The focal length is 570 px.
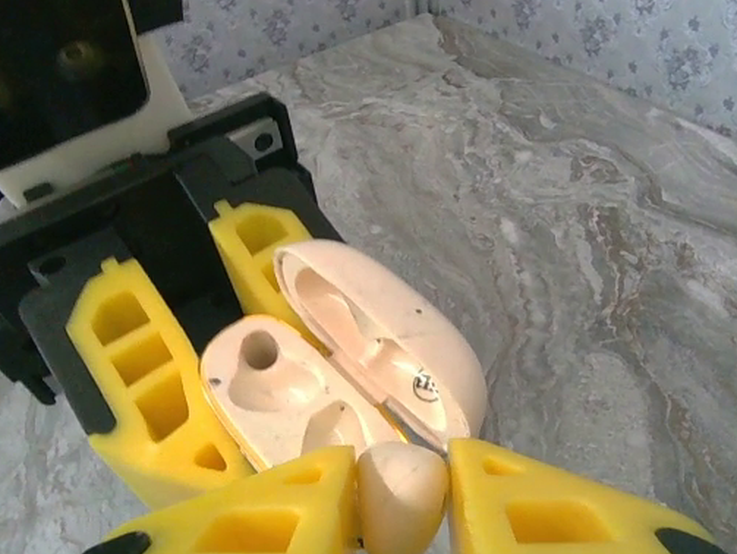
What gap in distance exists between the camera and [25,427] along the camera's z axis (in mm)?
400

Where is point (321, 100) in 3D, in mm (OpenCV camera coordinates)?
(-55, -208, 668)

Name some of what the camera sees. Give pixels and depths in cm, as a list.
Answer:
- whitish earbud (405, 503): 8.7 cm

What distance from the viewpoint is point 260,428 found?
113 mm

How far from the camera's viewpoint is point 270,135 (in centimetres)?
19.8

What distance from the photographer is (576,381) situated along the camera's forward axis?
0.37 meters

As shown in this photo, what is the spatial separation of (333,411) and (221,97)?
65.2 centimetres

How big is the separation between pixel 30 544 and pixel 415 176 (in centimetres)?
39.9

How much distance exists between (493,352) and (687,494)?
0.461 ft

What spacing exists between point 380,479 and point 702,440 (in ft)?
1.04

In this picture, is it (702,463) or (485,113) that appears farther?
(485,113)

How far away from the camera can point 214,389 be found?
0.387 ft

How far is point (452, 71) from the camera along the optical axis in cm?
68.4

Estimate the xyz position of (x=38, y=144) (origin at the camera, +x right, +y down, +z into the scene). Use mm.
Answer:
(-75, -30, 133)

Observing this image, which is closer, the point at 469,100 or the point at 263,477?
the point at 263,477

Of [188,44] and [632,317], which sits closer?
[632,317]

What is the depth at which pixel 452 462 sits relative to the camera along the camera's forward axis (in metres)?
0.09

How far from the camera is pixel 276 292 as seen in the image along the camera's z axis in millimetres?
141
